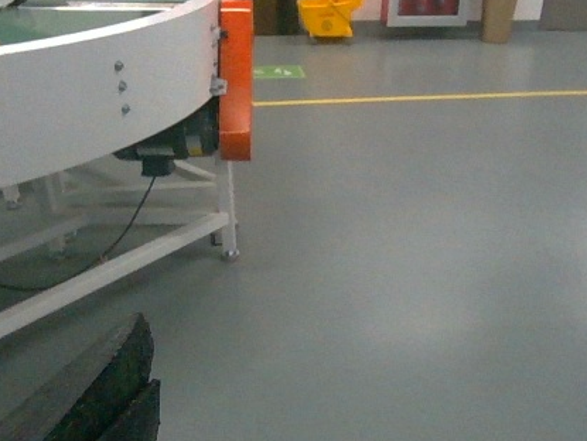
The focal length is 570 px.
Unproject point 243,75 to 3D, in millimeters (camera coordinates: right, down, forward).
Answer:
(-129, -388, 1533)

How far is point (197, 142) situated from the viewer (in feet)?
5.092

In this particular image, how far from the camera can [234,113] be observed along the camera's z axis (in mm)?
1536

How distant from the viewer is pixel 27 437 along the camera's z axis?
75mm

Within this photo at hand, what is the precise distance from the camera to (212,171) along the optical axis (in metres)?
2.293

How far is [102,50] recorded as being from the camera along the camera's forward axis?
3.670 ft

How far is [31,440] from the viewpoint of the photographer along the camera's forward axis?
74 millimetres

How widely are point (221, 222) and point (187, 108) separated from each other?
0.558m

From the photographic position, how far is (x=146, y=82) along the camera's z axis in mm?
1221

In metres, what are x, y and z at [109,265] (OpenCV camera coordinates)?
(-0.495, 0.120, 1.605)

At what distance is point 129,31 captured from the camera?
1.158 m

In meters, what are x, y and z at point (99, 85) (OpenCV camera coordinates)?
(-0.370, -0.261, 1.129)

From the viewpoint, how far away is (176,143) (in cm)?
155.2
